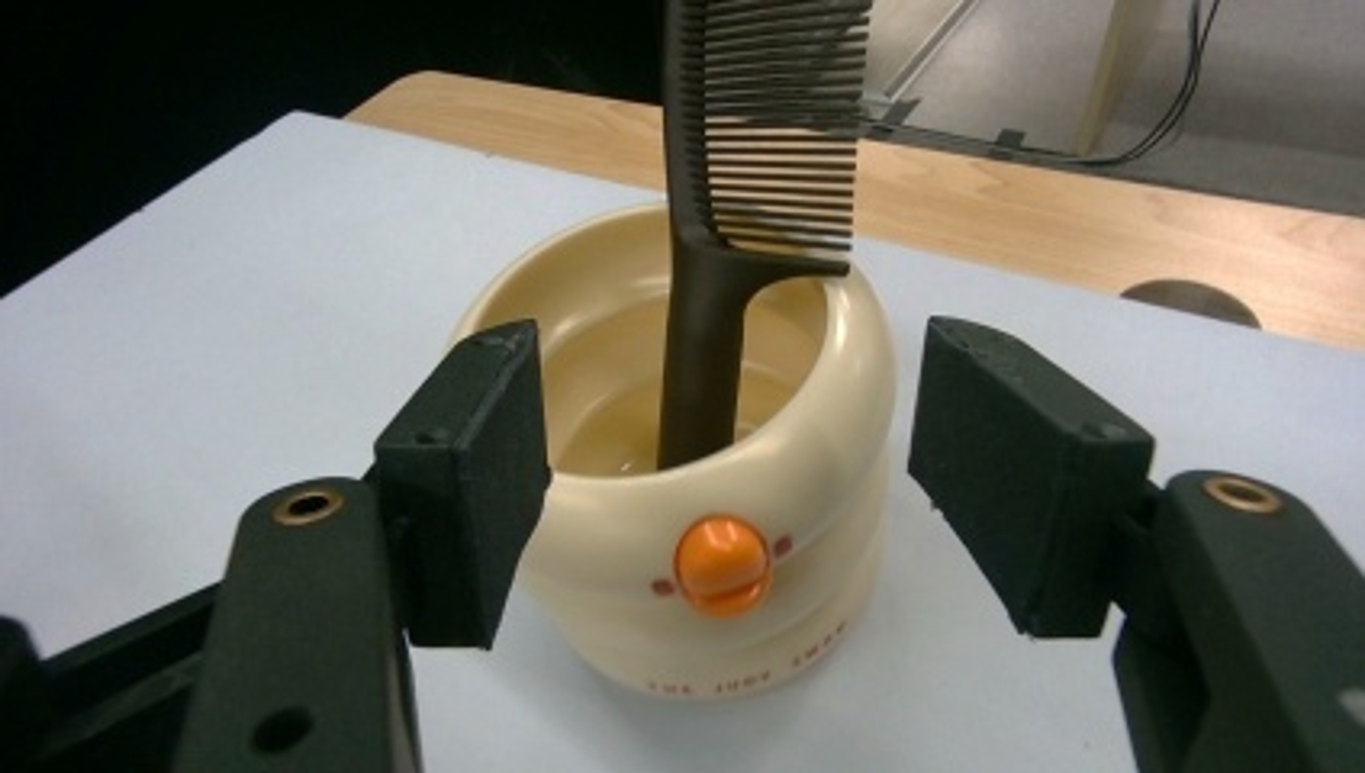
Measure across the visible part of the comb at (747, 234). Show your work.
Real span ≈ 3.9 cm
Endpoints: (671, 233), (848, 236)
Span in the image = √((848 - 671)² + (236 - 233)²) = 177 px
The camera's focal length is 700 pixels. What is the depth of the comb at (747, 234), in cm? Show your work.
Distance from the camera = focal length × real span / span in the image = 700 × 3.9 / 177 = 15.4 cm
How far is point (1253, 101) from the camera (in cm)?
136.5
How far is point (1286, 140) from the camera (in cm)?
128.0
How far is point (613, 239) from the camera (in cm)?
18.1
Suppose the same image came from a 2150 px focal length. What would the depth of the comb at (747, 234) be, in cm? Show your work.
Distance from the camera = focal length × real span / span in the image = 2150 × 3.9 / 177 = 47.4 cm
